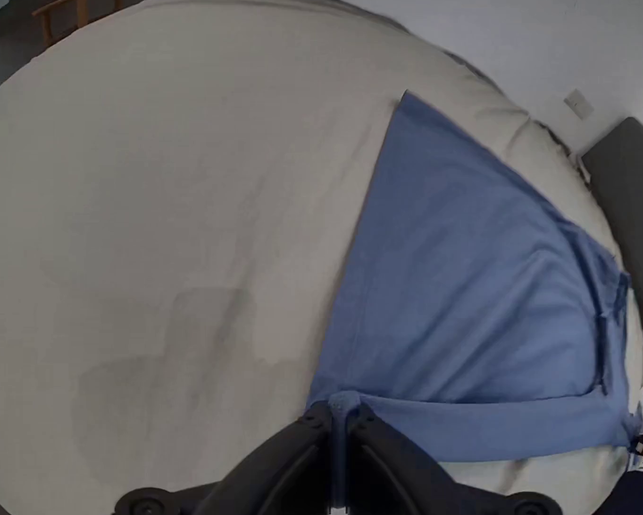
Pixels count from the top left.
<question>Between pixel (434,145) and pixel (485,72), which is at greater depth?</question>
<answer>That's pixel (485,72).</answer>
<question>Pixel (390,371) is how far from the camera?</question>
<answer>Roughly 0.167 m.</answer>
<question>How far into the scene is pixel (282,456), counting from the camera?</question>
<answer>Estimated at 0.064 m.</answer>
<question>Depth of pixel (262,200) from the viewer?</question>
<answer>Approximately 0.207 m.</answer>
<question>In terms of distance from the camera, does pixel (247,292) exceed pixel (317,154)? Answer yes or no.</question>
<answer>No.</answer>
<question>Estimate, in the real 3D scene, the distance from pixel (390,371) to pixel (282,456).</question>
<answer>Straight line: 0.120 m.</answer>
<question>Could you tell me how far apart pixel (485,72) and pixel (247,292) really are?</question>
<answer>Best guess: 1.368 m.</answer>
